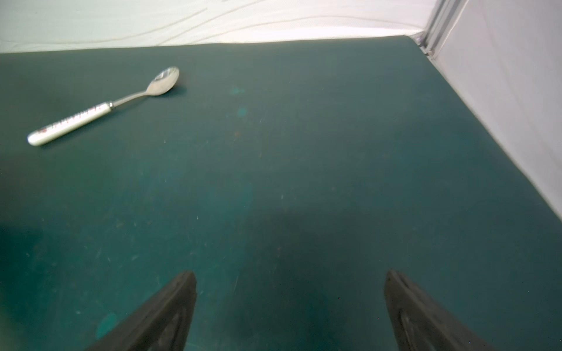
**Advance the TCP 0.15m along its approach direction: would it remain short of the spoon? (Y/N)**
Y

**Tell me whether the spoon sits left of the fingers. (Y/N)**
Y

